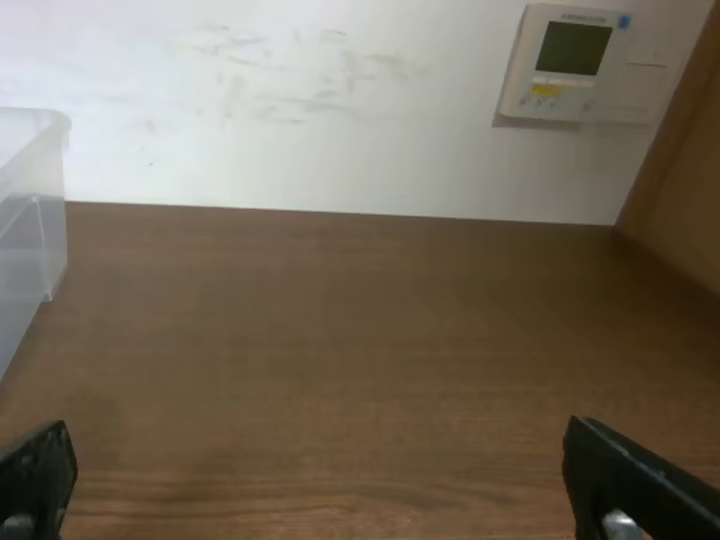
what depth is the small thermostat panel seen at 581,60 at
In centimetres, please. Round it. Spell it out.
fifty-eight centimetres
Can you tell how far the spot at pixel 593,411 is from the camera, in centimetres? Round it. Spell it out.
thirty-eight centimetres
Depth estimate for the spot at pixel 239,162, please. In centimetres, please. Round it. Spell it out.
fifty-eight centimetres
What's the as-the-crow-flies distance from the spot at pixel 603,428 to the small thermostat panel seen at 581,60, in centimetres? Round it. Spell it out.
sixty centimetres
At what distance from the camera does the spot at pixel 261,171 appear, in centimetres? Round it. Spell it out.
fifty-nine centimetres
